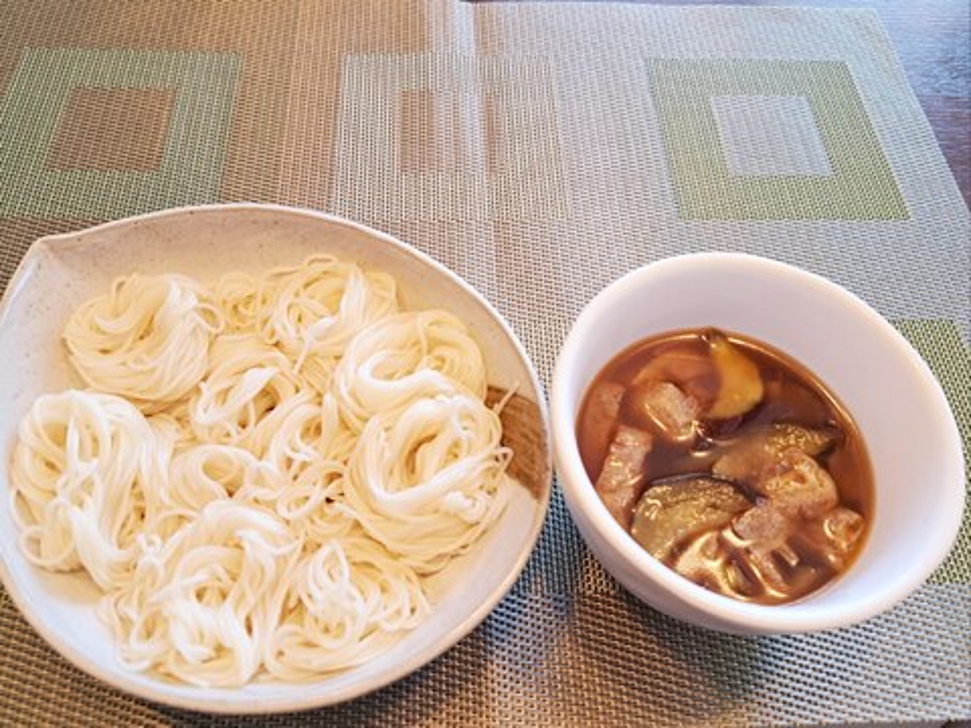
the brown dipping broth - width: 98 millimetres
the bowl interior @ (840, 365) width estimate: 136 millimetres
